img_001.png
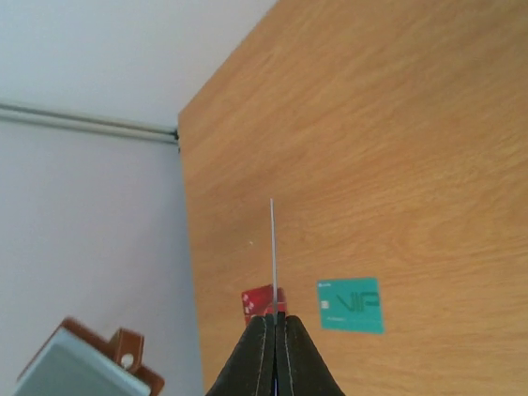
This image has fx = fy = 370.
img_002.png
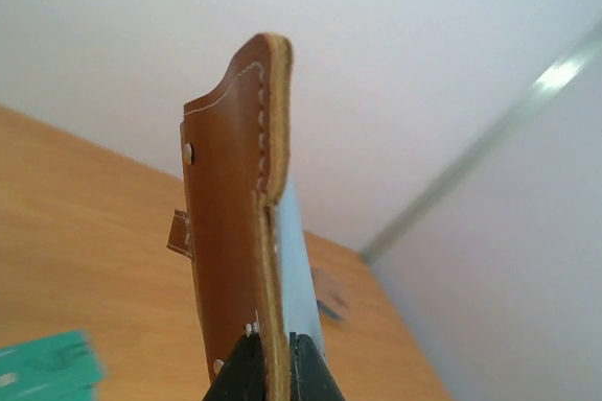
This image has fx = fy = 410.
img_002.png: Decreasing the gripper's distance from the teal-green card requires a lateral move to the left.
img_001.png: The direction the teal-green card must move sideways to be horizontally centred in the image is left.
